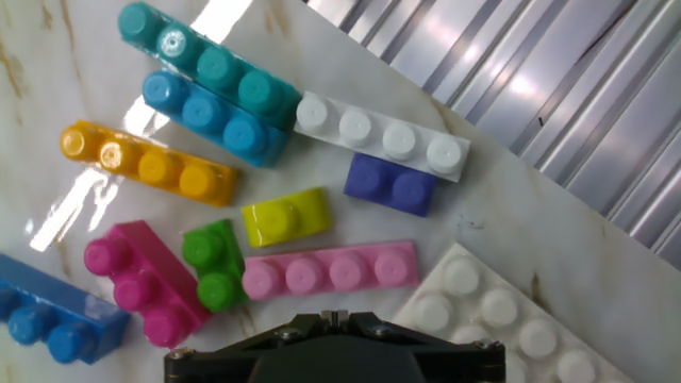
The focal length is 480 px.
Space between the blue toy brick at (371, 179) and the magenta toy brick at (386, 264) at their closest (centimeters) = 2.1
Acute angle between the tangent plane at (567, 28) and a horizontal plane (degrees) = 1
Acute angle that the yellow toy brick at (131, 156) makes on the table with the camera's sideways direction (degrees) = 18
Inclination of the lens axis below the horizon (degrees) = 84
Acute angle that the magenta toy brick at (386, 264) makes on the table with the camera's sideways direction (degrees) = 7
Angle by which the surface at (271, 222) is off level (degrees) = 15
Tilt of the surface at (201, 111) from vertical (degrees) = 86
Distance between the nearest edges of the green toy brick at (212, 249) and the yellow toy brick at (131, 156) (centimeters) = 1.2
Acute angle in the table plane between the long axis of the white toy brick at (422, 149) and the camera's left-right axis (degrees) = 18
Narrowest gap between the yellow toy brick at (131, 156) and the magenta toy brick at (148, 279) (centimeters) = 3.1
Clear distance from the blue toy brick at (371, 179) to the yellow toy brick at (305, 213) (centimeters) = 1.6
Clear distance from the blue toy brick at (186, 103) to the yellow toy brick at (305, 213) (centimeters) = 2.5
